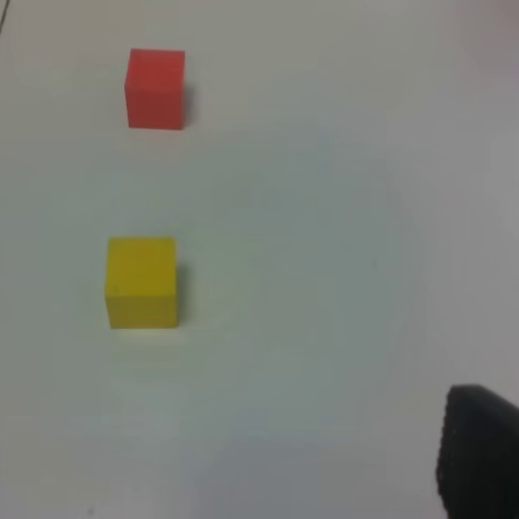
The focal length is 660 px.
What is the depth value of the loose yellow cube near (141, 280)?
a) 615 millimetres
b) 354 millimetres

b

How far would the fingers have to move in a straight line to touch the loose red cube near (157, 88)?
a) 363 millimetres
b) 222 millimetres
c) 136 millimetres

a

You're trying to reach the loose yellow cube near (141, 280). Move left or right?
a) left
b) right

a

